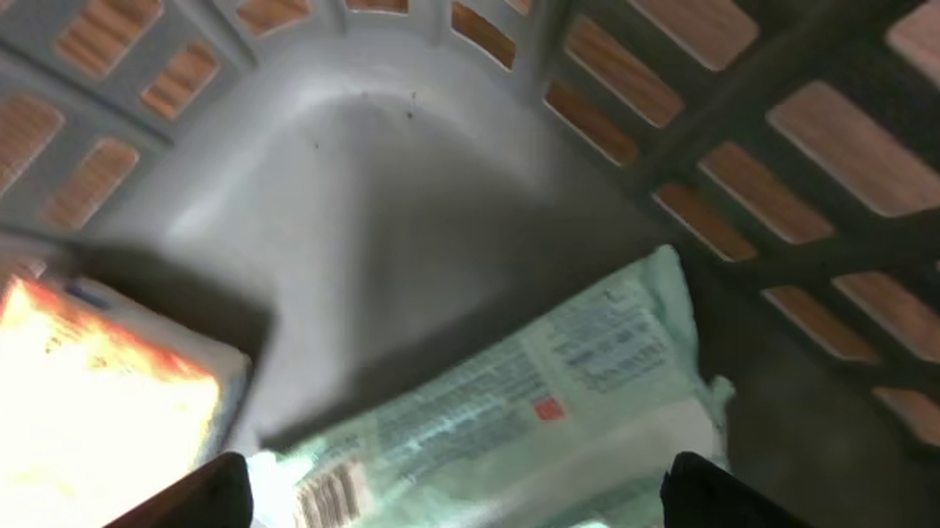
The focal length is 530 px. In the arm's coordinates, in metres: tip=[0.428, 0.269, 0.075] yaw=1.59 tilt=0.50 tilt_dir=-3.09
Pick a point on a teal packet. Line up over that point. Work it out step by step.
Teal packet: at (425, 489)
Going straight down, the gripper lands at: (450, 454)
Gap right in the image: about -0.005 m
Gap up in the image: about -0.007 m
Image right, in the arm's axes = (cos(yaw), sin(yaw)) = (cos(1.59), sin(1.59)) = (-0.019, 1.000)
Image up, in the arm's axes = (-sin(yaw), cos(yaw)) = (-1.000, -0.019)
Move = gap right * image right + gap up * image up = -0.005 * (-0.019, 1.000) + (-0.007) * (-1.000, -0.019) = (0.007, -0.005) m
Target = tip + move = (0.428, 0.269) + (0.007, -0.005) = (0.435, 0.264) m
Length of the move = sqrt(0.007^2 + (-0.005)^2) = 0.009 m
Already lined up (within 0.02 m)? 0.009 < 0.02, so yes
